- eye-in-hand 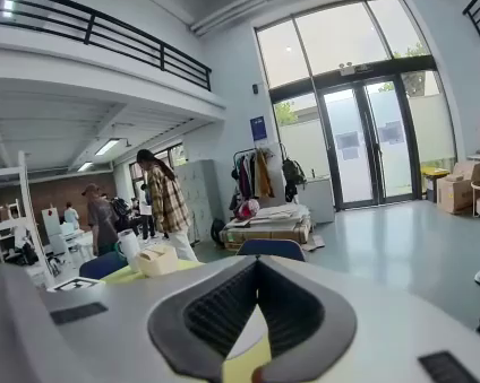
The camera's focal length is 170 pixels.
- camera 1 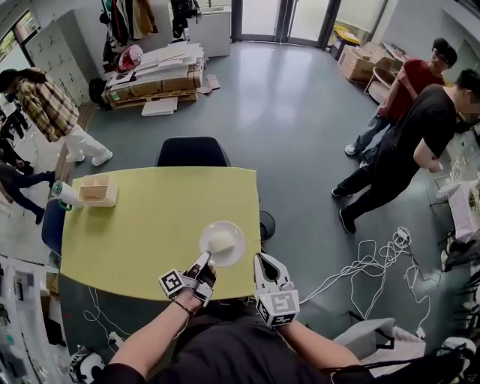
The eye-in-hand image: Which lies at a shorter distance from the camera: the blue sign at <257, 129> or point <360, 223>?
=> Point <360, 223>, by the look of it.
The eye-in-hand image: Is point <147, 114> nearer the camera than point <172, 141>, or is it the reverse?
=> Point <147, 114> is in front.
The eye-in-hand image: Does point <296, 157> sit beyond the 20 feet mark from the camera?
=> No.
